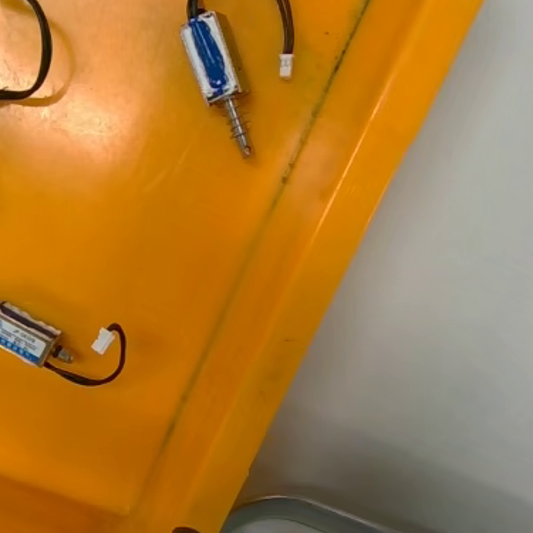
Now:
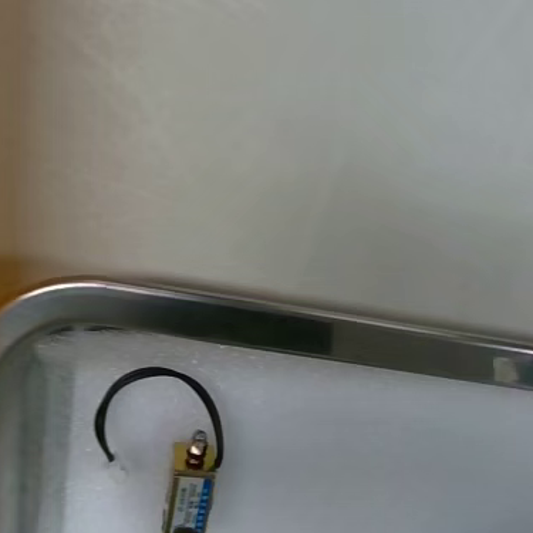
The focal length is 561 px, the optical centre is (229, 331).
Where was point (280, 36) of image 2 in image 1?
[419, 375]
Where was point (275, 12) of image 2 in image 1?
[420, 363]
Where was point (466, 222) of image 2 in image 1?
[490, 489]
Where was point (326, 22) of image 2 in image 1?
[444, 373]
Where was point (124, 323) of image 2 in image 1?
[308, 523]
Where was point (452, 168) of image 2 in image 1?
[490, 459]
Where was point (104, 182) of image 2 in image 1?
[299, 427]
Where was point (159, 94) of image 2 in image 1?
[346, 389]
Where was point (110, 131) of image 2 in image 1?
[312, 401]
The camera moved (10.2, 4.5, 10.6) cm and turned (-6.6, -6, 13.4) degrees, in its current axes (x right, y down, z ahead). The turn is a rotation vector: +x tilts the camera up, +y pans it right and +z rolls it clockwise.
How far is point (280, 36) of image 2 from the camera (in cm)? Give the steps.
Match in image 1: (419, 375)
Lens distortion: small
Without the rotation = (419, 375) rotated by (6.6, 6, -13.4) degrees = (485, 257)
Parallax in y = 257 - 36 = 221 px
Pixels from centre = 257 - 331 = -74 px
Depth = (focal length × move down - pixels from centre × move ahead) / parallax = (561 × 4.5 - (-74) × 10.6) / 221 = (2524.5 - (-784.4)) / 221 = 3308.9 / 221 = 15.0 cm
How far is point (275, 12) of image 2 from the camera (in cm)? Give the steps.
Match in image 1: (420, 363)
Lens distortion: small
Without the rotation = (420, 363) rotated by (6.6, 6, -13.4) degrees = (484, 244)
Parallax in y = 244 - 12 = 232 px
Pixels from centre = 244 - 331 = -87 px
Depth = (focal length × move down - pixels from centre × move ahead) / parallax = (561 × 4.5 - (-87) × 10.6) / 232 = (2524.5 - (-922.2)) / 232 = 3446.7 / 232 = 14.9 cm
